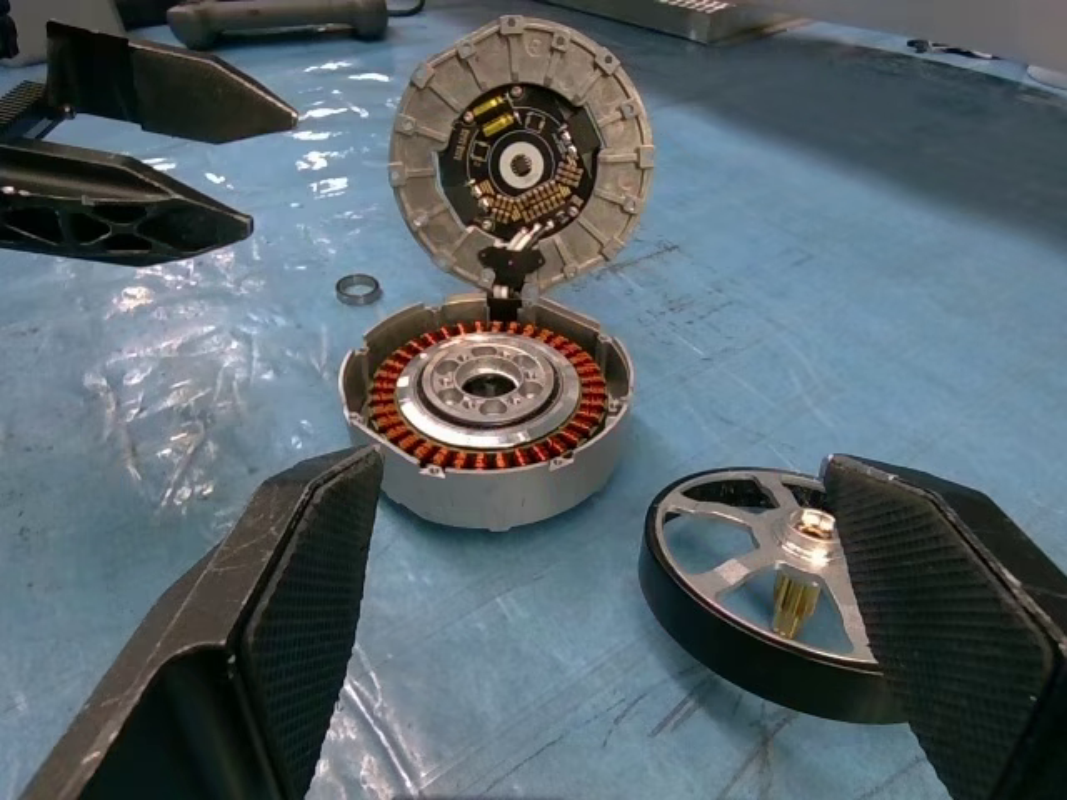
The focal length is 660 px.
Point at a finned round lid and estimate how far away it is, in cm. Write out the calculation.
Location: (520, 149)
Opposite edges: (406, 217), (637, 95)
Size in the image = sqrt((637 - 406)^2 + (217 - 95)^2) = 261 px
Actual size ≈ 8.8 cm
Depth = focal length * actual size / size in the image = 660 * 8.8 / 261 = 22.3 cm
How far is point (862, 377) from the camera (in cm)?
25.0
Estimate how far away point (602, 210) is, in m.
0.233
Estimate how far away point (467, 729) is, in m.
0.154
